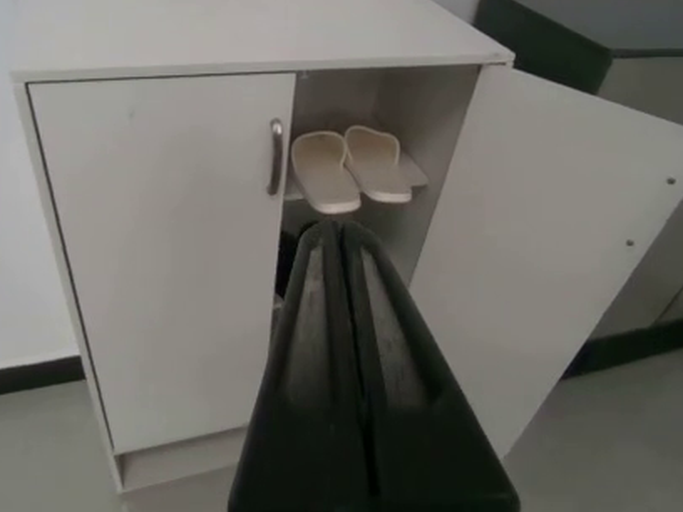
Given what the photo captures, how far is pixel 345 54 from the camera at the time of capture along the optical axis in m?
0.482

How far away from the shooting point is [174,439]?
752mm

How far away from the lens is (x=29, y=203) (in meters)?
0.702

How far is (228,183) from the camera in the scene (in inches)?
19.85

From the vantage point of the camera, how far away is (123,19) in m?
0.483

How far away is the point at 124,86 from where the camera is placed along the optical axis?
1.332 ft

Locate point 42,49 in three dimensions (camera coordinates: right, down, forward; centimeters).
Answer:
(-23.0, -15.9, 40.3)

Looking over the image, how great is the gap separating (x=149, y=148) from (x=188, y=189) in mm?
57

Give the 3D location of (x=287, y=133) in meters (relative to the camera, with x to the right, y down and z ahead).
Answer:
(-0.050, -0.110, 0.491)

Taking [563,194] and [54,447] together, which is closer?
[563,194]

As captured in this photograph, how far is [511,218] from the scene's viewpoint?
0.622 meters

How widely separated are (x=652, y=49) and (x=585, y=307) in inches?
11.26

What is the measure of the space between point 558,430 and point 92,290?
0.881m

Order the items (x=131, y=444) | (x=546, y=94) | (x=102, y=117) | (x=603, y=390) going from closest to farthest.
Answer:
1. (x=102, y=117)
2. (x=546, y=94)
3. (x=131, y=444)
4. (x=603, y=390)

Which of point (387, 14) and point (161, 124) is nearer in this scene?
point (161, 124)

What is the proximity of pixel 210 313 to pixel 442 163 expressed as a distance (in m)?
0.322

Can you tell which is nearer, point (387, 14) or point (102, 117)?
point (102, 117)

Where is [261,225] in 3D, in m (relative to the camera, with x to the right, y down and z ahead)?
(-0.082, -0.032, 0.556)

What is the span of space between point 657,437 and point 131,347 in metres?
0.983

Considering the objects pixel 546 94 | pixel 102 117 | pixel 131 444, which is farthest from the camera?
pixel 131 444

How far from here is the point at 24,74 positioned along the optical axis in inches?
14.54

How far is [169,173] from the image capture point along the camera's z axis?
47.1cm

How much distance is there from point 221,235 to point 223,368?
0.224m
